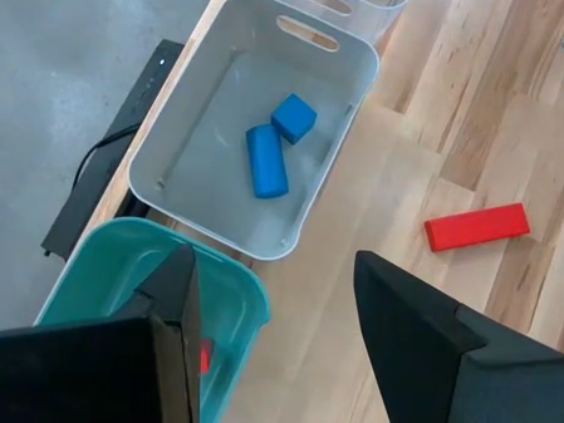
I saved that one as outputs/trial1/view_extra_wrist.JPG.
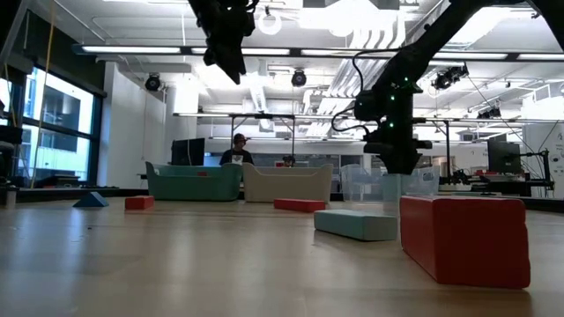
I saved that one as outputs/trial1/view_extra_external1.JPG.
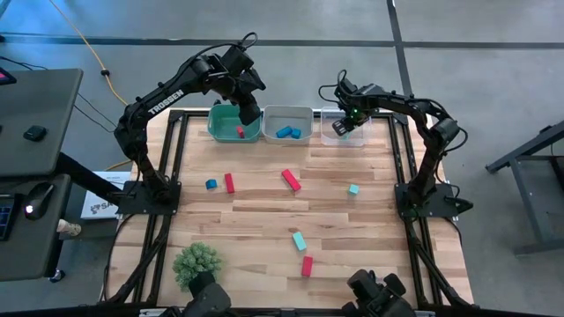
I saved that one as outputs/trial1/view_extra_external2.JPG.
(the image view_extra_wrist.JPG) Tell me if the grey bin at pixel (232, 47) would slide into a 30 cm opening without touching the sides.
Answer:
Yes.
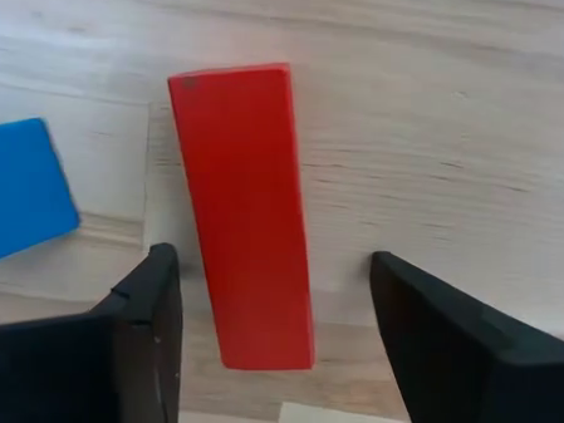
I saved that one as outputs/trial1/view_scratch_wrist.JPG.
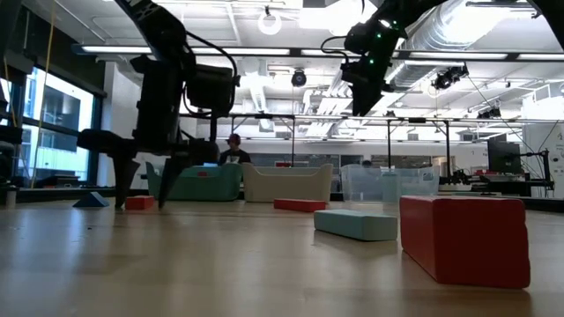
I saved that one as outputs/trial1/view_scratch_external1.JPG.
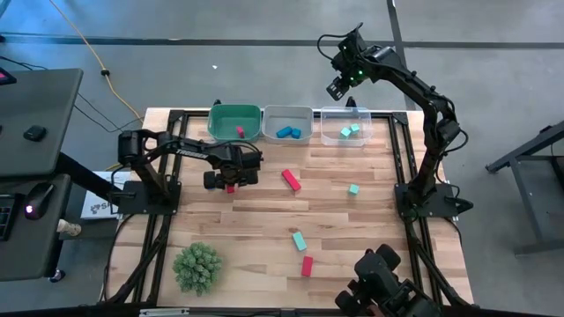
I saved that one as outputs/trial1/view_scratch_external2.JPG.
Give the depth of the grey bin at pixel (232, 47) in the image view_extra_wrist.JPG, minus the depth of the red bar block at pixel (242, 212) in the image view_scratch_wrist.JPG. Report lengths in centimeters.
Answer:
30.1
